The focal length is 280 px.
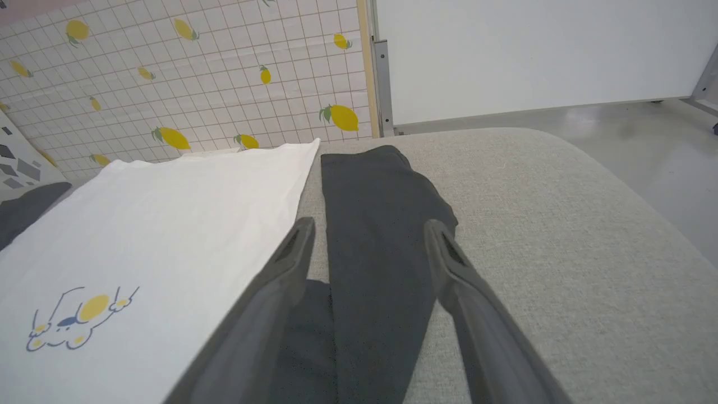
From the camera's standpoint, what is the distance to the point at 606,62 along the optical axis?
2.789 feet

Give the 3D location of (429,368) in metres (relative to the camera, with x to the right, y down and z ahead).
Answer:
(0.042, 0.098, 0.160)

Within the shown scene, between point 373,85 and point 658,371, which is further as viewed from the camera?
point 373,85

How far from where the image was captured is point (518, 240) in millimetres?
224

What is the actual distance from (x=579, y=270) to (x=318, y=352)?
0.195 metres

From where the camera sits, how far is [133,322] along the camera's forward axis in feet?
0.643

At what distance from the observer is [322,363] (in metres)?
0.165

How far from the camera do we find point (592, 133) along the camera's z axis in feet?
3.104

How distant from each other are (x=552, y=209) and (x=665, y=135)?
1.063m

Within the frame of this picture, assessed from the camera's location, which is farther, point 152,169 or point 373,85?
point 373,85

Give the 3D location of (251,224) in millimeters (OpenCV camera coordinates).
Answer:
(-102, 23, 264)

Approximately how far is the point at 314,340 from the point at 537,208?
0.222m

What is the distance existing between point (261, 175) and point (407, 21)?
73.7 cm

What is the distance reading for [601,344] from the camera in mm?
160

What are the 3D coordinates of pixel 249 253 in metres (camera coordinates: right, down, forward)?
(-0.093, 0.045, 0.236)

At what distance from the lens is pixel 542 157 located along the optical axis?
318 mm

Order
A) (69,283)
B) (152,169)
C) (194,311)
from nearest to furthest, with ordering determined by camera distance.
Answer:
(194,311) < (69,283) < (152,169)

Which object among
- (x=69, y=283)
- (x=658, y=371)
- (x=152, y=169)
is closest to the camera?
(x=658, y=371)

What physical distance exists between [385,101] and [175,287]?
2.838ft

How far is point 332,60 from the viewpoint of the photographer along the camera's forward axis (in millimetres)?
726

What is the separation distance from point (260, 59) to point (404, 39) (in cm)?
43.3

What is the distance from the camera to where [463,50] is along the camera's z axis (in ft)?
2.795

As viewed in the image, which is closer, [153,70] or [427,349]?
[427,349]
